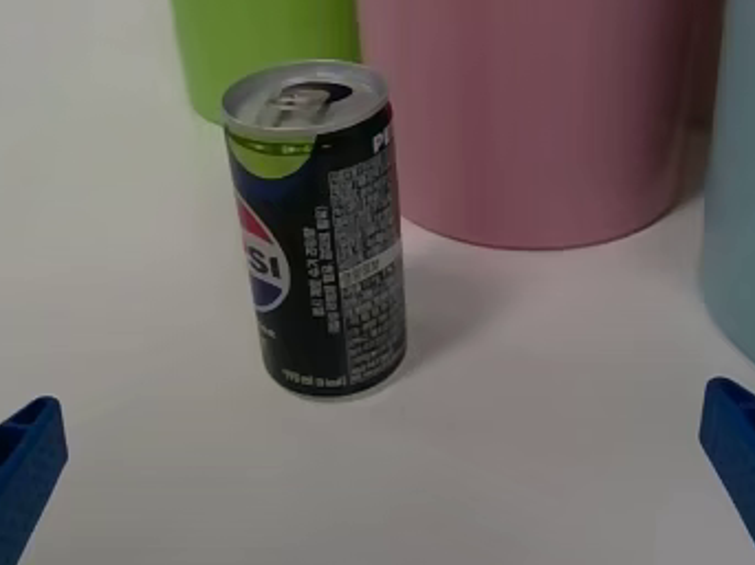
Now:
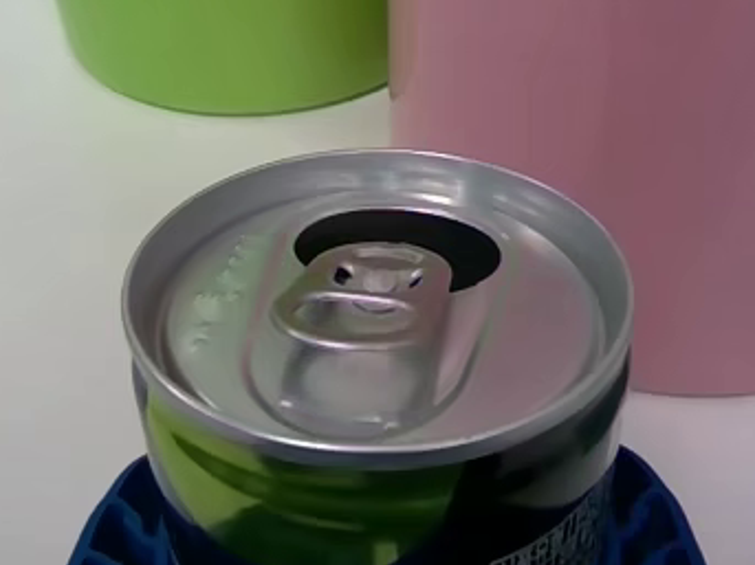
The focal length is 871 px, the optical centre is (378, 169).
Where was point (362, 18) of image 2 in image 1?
hidden
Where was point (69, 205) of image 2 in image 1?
[184, 174]
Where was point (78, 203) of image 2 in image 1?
[189, 173]
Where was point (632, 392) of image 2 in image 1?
[484, 248]
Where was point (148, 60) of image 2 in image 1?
hidden
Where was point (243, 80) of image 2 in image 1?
hidden
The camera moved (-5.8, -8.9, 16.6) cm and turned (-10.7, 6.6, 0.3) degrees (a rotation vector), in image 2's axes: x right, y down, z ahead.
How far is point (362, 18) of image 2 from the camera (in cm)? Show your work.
Same point in image 1: hidden, so can't triangulate
Depth by eye ~ 27.9 cm
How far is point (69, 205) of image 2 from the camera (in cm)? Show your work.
Same point in image 1: (184, 174)
Lens distortion: small
With the camera's turn undone = (184, 174) rotated by (10.7, -6.6, -0.3) degrees = (70, 8)
Parallax in y = 8 - 205 = -197 px
Pixels from centre = 8 - 169 = -161 px
Depth = (focal length * move down - pixels from centre * move ahead) / parallax = (871 * (-8.9) - (-161) * 16.6) / (-197) = (-7751.9 - (-2672.6)) / (-197) = -5079.3 / (-197) = 25.8 cm
